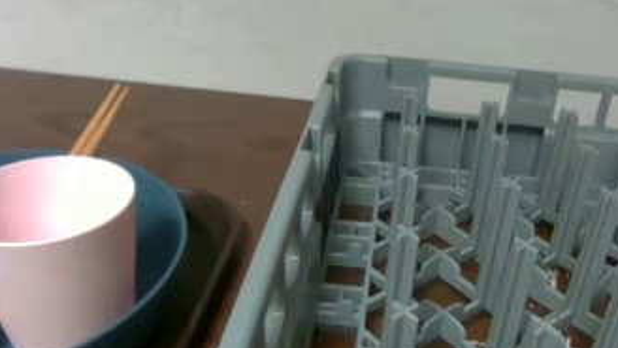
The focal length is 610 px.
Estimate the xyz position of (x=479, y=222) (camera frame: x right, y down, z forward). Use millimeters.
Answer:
(112, 32, 390)

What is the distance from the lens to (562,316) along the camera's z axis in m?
0.333

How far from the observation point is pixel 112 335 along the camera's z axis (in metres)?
0.283

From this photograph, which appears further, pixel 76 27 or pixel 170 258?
pixel 76 27

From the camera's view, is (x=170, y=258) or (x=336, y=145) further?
(x=336, y=145)

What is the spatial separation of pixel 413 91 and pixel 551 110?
0.336ft

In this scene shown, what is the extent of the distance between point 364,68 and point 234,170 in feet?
0.442

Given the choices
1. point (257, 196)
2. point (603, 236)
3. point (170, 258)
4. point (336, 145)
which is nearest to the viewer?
point (603, 236)

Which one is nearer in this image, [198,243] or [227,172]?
[198,243]

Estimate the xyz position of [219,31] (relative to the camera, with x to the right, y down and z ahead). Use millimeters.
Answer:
(-84, -139, 616)

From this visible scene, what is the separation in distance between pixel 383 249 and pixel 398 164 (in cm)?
8.3

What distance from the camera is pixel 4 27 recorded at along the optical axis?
2.156 ft

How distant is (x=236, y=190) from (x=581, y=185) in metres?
0.249

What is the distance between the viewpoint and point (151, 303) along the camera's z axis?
0.981 ft

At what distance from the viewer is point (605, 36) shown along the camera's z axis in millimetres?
544

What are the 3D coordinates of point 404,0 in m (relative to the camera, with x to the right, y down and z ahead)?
(0.090, -0.161, 0.566)

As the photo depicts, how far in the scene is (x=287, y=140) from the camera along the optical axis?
55.0cm

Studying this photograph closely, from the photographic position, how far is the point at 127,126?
0.564 m

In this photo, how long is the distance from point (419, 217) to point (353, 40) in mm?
232

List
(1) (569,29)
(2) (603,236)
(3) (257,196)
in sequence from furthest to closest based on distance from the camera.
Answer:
(1) (569,29), (3) (257,196), (2) (603,236)

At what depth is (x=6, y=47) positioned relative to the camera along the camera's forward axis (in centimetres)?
66.9

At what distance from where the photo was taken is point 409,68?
1.456 feet

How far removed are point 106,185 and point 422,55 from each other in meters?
0.364
